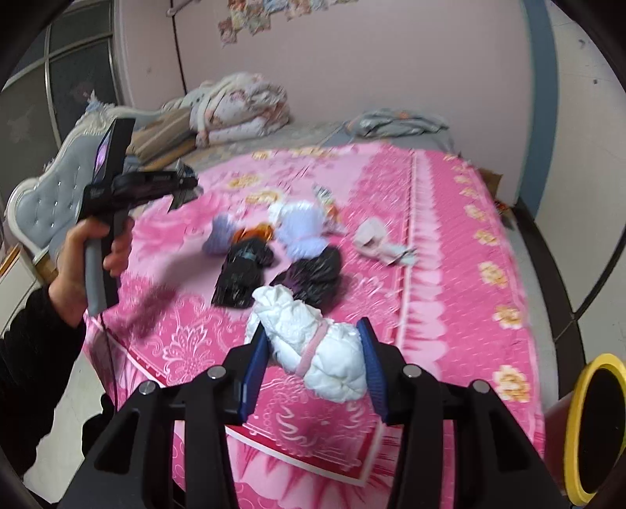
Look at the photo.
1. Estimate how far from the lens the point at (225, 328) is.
roughly 24.6 cm
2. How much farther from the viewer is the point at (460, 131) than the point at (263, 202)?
roughly 71.7 cm
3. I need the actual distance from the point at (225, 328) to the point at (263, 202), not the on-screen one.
roughly 32.7 cm
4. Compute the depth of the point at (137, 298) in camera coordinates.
roughly 30.5 cm
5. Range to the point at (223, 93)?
roughly 120.0 cm
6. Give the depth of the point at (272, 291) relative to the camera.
roughly 12.3 cm
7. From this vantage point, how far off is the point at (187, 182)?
roughly 28.7 cm
